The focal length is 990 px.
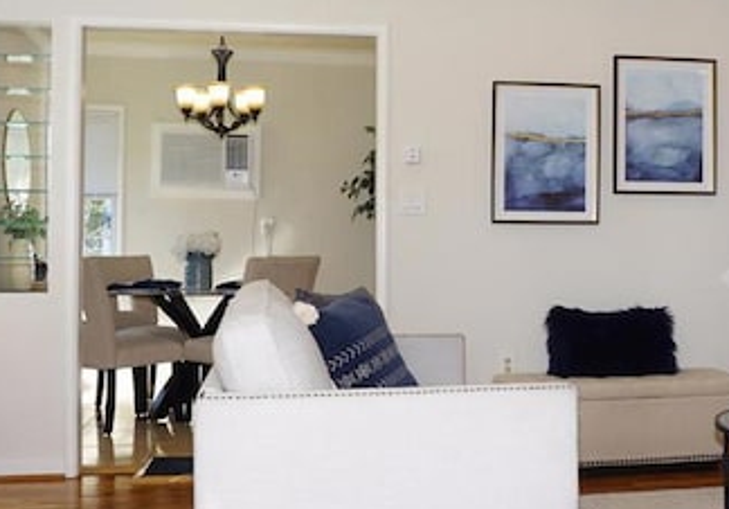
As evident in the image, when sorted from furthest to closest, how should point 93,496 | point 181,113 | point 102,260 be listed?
1. point 181,113
2. point 102,260
3. point 93,496

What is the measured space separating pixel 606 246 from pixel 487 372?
86cm

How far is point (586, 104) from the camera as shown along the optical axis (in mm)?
4787

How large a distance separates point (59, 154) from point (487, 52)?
203 cm

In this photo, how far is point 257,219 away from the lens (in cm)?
776

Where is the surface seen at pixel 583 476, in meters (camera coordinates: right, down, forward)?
(0.99, 1.00, 4.41)

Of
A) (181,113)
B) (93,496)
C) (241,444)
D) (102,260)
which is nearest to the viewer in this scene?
(241,444)

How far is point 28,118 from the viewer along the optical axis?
185 inches

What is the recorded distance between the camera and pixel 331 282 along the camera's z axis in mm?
7786

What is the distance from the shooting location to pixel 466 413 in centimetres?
218

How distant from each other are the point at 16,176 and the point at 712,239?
3.35 meters

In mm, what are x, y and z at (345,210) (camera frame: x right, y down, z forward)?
(-140, -347, 7840)

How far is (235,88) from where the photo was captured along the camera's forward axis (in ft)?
25.5

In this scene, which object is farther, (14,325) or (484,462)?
(14,325)

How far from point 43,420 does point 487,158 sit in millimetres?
2341

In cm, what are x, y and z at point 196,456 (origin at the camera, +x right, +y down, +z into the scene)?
(-35, 43, 218)

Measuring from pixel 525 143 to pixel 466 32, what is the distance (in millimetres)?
604

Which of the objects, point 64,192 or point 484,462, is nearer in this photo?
point 484,462

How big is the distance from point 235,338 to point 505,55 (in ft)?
9.57

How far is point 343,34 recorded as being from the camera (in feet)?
15.6

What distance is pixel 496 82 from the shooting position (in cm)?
476

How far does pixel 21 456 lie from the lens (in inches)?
181

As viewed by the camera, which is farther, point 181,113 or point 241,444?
point 181,113
